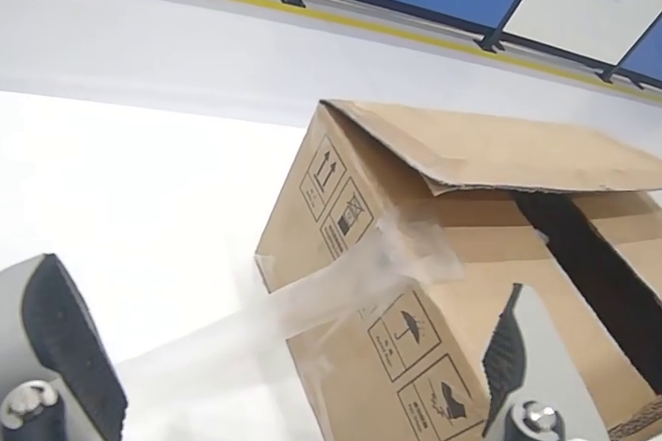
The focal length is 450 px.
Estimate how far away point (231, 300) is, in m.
0.37
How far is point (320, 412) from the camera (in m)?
0.32
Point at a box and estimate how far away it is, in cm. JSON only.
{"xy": [395, 375], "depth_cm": 23.7}
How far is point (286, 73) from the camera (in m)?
1.90
